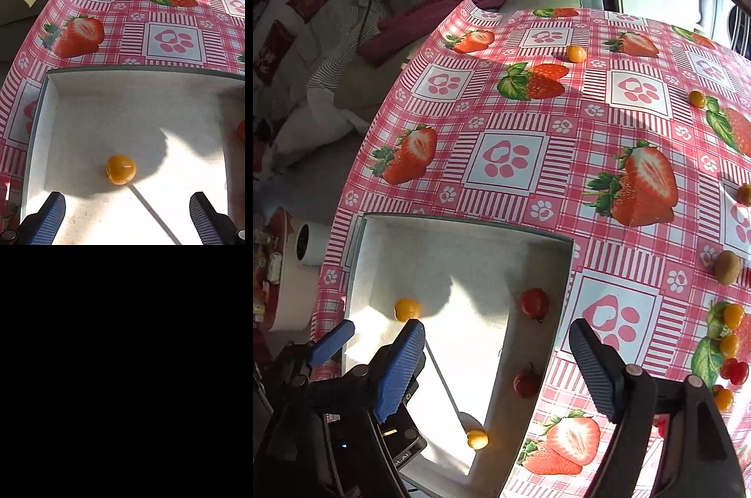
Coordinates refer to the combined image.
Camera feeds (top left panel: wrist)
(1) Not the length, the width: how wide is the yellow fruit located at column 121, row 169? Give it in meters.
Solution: about 0.023 meters
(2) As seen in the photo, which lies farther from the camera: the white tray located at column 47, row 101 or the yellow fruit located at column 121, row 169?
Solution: the white tray
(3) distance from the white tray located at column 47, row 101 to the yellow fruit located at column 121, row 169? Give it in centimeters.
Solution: about 9.4 centimeters
